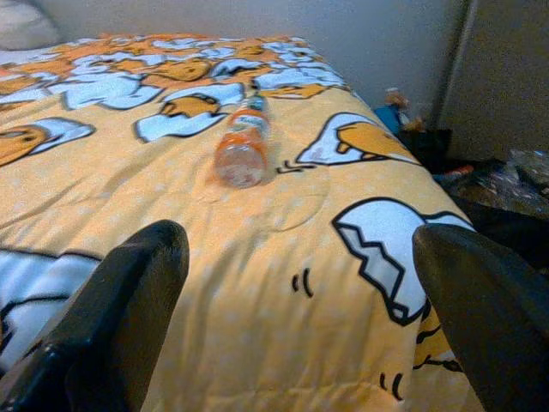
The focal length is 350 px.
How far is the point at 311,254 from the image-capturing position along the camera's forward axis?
301 mm

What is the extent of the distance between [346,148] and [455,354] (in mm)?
351

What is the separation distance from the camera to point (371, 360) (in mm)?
306

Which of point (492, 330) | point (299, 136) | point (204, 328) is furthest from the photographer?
point (299, 136)

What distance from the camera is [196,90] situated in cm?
61.2

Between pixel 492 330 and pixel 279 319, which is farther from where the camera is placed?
pixel 279 319

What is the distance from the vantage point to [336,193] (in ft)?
1.137

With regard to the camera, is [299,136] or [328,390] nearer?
[328,390]

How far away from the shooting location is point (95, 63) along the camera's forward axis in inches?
35.42

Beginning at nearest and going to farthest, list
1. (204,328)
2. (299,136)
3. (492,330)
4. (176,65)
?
(492,330) < (204,328) < (299,136) < (176,65)

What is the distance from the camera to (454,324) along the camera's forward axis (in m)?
0.085

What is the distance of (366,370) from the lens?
311mm

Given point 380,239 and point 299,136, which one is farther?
point 299,136

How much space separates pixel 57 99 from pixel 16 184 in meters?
0.319

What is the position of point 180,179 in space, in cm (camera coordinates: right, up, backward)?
(-10.0, 2.4, -36.5)

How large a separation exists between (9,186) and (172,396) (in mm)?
267

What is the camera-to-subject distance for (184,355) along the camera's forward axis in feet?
0.954

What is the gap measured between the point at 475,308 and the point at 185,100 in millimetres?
557

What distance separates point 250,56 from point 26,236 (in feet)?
2.403

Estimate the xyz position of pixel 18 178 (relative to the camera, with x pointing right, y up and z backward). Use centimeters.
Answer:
(-27.6, 2.6, -37.2)

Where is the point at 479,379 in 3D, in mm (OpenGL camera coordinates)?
(44, -39, -76)

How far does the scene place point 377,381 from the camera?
0.312 meters

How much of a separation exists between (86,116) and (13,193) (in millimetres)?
205
